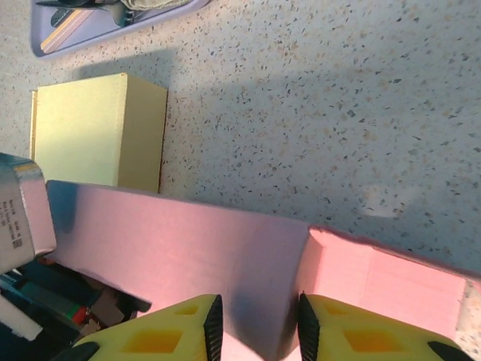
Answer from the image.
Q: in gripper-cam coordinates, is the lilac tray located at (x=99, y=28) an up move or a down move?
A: Looks like up.
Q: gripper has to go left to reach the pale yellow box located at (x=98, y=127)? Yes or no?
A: yes
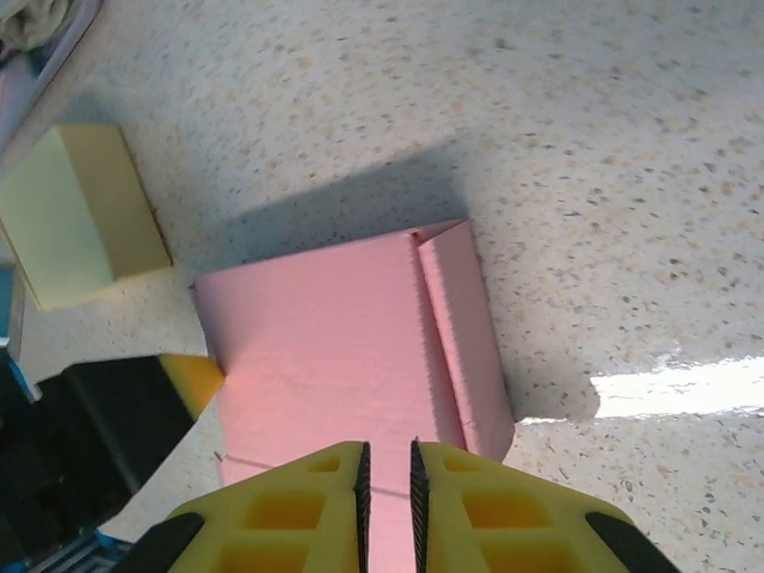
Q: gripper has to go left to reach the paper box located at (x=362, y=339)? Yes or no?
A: yes
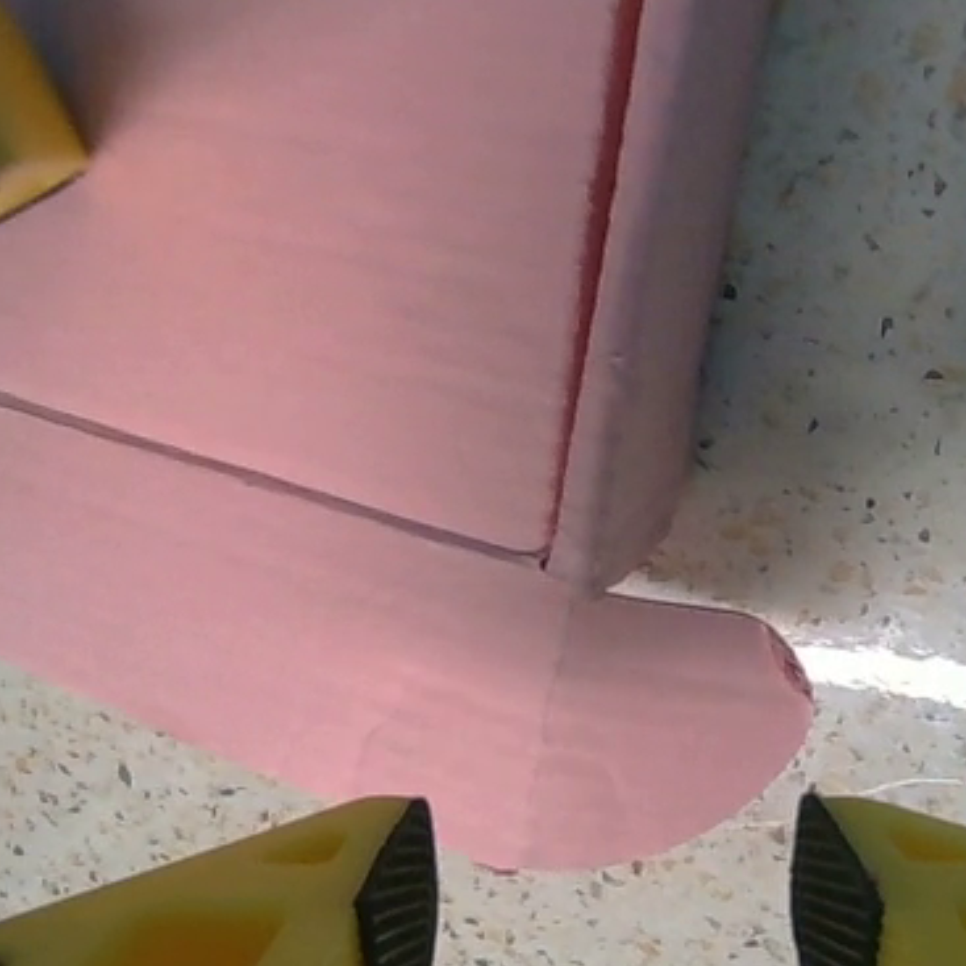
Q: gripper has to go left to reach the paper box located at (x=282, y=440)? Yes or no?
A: yes
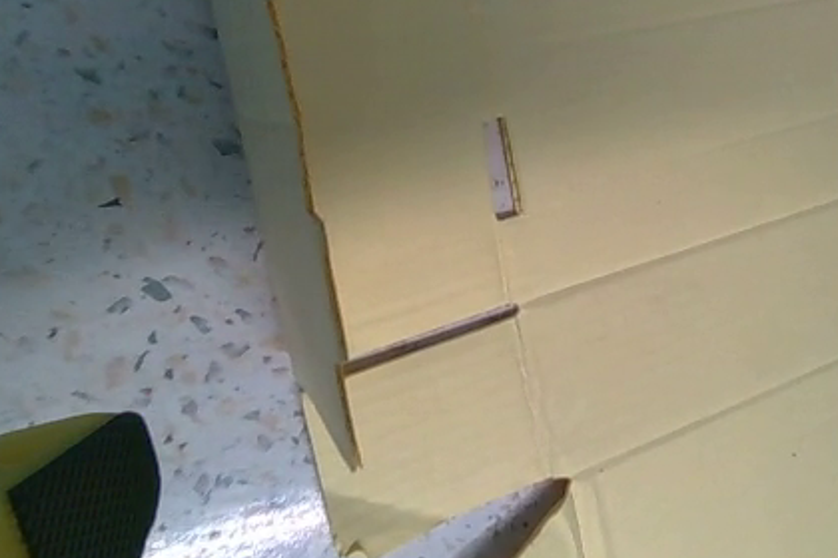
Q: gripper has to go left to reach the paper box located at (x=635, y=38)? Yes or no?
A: no
